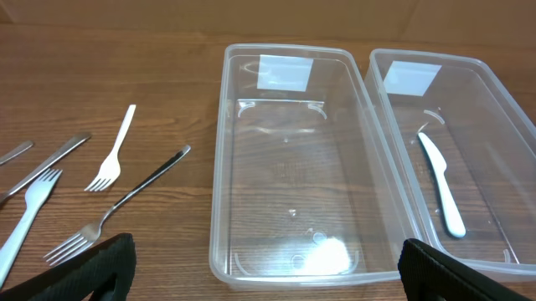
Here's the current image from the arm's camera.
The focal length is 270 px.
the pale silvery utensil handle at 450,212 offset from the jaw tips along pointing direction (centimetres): 21.5
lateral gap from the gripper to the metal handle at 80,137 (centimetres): left by 26.8
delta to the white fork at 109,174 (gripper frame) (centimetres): left by 20.8, down by 11.1 and forward by 23.3
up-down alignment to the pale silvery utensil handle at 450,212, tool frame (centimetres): down by 15.8
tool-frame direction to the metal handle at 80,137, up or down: down
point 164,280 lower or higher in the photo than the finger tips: lower
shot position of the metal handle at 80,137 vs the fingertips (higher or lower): higher
